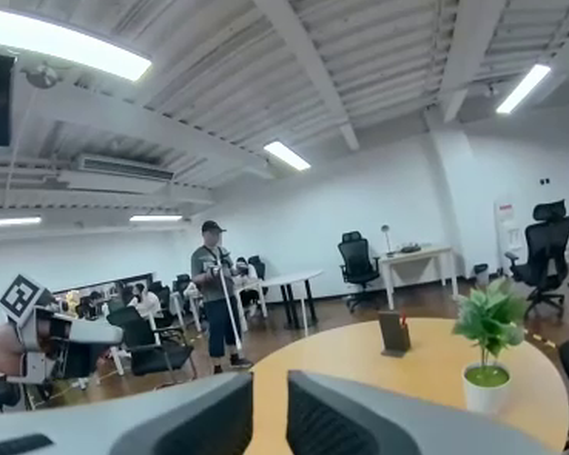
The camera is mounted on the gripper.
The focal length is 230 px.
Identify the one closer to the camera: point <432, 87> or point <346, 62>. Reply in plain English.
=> It's point <346, 62>.
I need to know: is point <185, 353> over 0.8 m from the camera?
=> Yes
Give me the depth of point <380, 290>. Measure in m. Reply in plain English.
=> Point <380, 290> sits about 4.02 m away.
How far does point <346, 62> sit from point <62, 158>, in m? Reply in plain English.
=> Approximately 3.65 m.
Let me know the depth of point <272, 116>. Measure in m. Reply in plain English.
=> It's roughly 3.09 m from the lens.
